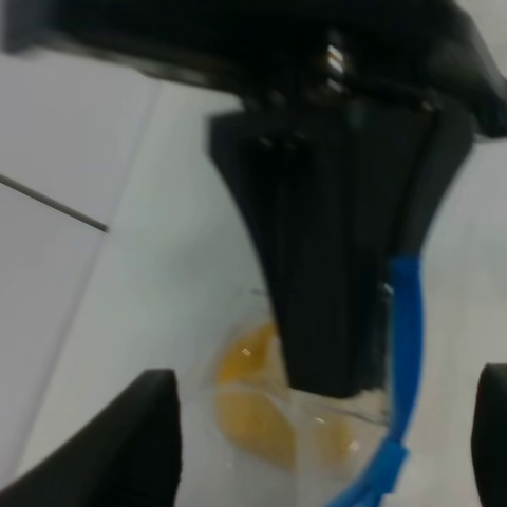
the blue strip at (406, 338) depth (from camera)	170 mm
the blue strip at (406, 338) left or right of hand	right
